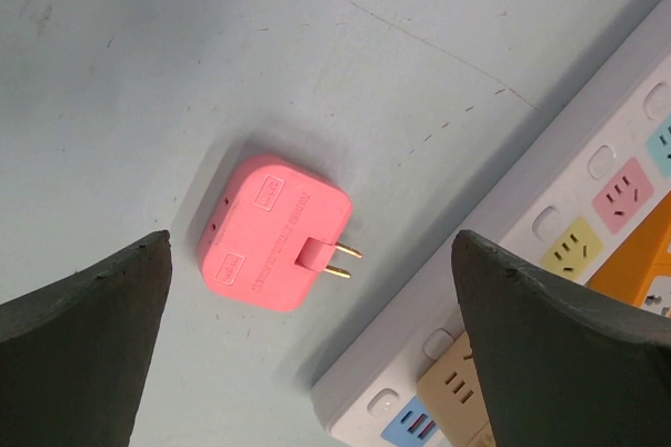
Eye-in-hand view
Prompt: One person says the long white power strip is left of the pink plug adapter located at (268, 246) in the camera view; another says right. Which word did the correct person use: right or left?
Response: Right.

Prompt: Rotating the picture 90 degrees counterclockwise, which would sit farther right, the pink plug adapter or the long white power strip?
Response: The pink plug adapter.

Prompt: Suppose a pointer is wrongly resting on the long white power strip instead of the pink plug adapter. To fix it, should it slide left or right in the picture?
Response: Left.

